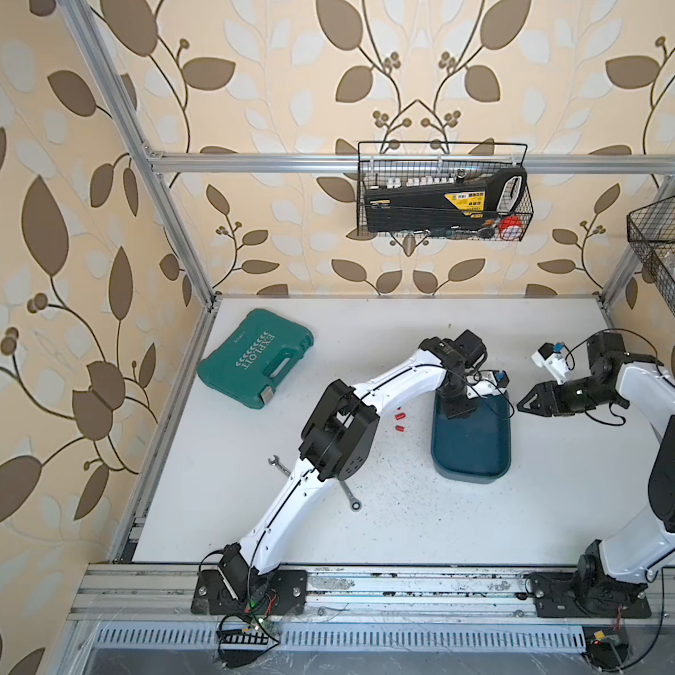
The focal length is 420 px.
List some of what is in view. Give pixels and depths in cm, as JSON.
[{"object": "aluminium base rail", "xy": [335, 600], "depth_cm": 75.6}, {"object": "red round tape measure", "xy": [511, 228], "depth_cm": 88.1}, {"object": "black yellow tool case", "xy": [416, 209], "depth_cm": 84.8}]
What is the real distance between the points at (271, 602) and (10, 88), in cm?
91.9
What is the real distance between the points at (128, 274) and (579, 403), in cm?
97.1
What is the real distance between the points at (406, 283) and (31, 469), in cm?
92.7
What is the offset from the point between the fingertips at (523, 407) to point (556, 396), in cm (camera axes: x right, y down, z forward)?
3.1, -3.6, -9.4
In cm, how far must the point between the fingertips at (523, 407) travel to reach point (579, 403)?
13.3
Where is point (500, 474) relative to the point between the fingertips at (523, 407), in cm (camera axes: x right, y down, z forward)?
-6.6, 12.4, -6.1
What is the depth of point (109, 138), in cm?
86.4
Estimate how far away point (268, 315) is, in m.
1.145
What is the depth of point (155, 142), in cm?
92.0
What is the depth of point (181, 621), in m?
0.731
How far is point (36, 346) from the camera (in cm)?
66.8
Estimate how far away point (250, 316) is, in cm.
113.4
